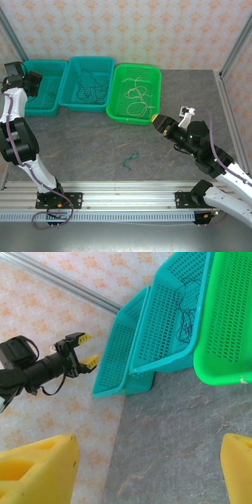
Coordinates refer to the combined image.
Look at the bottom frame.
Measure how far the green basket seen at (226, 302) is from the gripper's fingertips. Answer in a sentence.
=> Distance from the claw tips to the green basket seen at (226, 302) is estimated at 42cm.
